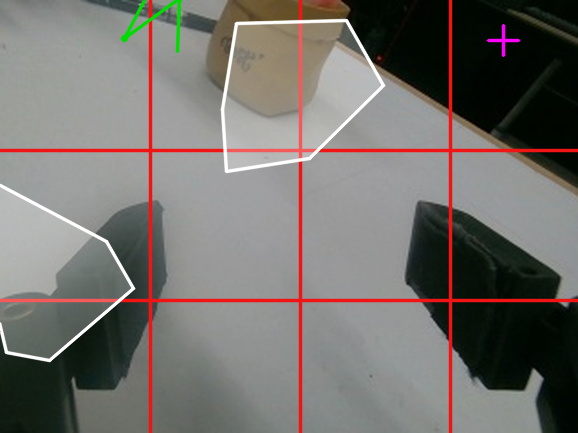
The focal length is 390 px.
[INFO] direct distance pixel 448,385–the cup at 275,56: 204 mm.
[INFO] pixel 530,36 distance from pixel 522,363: 1130 mm.
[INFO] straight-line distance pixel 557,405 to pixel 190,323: 106 mm.
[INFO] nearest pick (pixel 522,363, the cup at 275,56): Pixel 522,363.
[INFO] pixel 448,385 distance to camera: 161 mm.
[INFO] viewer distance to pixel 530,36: 970 mm.
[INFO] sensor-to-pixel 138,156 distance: 195 mm.
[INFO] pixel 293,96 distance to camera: 274 mm.
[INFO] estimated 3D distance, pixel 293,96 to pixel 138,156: 124 mm.
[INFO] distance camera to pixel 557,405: 67 mm.
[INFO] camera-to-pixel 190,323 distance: 137 mm.
